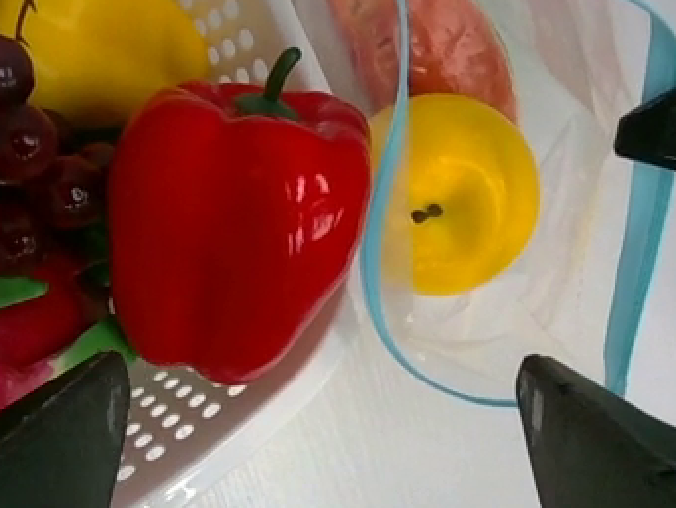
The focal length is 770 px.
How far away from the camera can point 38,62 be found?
23.3 cm

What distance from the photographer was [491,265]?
0.300m

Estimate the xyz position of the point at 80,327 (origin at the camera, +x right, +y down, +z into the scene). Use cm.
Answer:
(-7.7, 2.2, 23.0)

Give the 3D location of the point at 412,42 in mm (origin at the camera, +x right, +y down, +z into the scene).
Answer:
(29, -83, 305)

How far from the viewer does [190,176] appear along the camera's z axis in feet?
0.665

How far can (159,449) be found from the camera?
0.255m

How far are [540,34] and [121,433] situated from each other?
35.0 centimetres

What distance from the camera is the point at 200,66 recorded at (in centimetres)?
28.5

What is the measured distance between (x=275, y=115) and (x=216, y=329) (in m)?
0.064

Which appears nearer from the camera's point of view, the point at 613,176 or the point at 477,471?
the point at 477,471

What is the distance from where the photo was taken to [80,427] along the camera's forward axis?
0.119 m

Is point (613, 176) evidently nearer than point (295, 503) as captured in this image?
No

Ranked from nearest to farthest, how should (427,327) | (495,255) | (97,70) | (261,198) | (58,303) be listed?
(261,198)
(58,303)
(97,70)
(495,255)
(427,327)

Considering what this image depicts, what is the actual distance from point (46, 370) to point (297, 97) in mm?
111

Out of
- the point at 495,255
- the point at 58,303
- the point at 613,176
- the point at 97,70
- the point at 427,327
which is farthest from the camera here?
the point at 613,176

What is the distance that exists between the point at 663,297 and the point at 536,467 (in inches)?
14.11

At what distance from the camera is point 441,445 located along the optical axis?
388 millimetres

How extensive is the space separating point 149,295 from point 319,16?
192 millimetres

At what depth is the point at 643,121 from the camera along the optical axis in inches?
8.92

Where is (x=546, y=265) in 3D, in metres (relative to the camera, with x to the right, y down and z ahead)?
(0.114, 0.007, 0.420)

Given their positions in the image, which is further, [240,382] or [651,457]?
[240,382]

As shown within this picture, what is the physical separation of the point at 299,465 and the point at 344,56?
19.2 centimetres

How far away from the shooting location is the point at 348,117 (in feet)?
0.777
